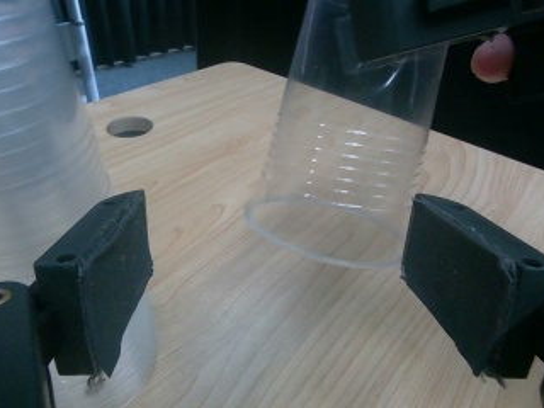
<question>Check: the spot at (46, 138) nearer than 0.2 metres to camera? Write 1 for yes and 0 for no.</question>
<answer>1</answer>
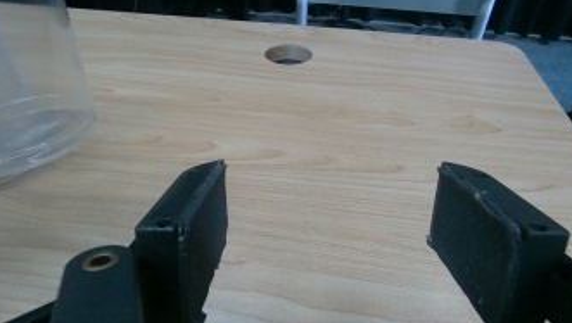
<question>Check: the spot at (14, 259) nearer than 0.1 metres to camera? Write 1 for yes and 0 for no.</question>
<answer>0</answer>
